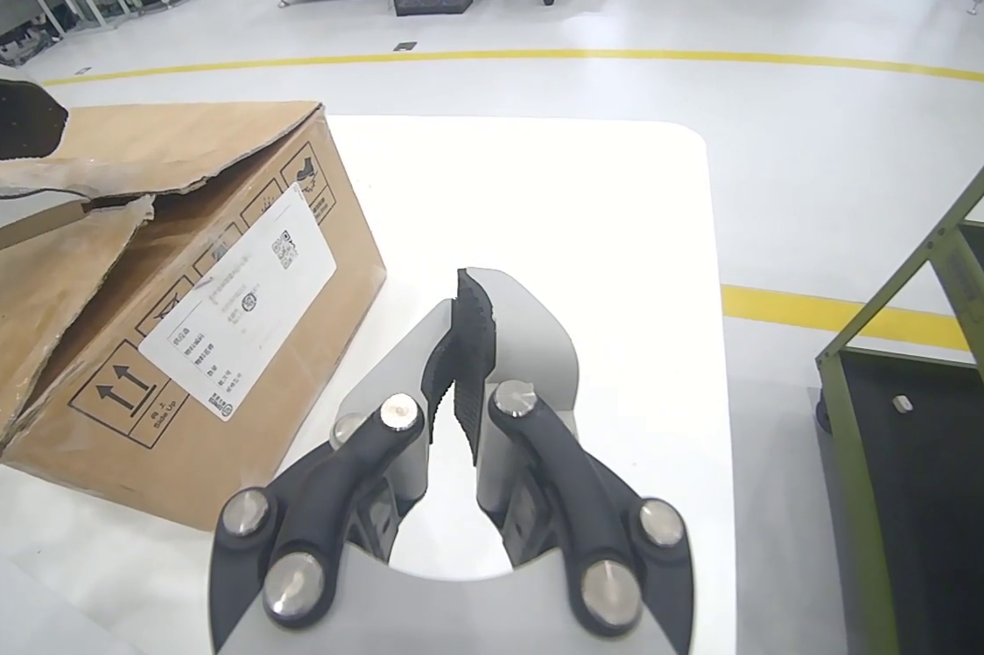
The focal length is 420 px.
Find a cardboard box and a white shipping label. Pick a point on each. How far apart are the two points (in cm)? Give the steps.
Cardboard box: at (145, 355), depth ≈ 18.9 cm
White shipping label: at (227, 329), depth ≈ 23.0 cm
Gap in the image plane ≈ 1.9 cm
Depth gap = 23.0 - 18.9 = 4.1 cm
Straight-line distance = √(gap in the image plane² + depth gap²) = √(1.9² + 4.1²) = 4.5 cm
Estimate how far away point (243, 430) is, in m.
0.253
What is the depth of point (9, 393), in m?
0.152
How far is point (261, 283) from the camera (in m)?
0.246
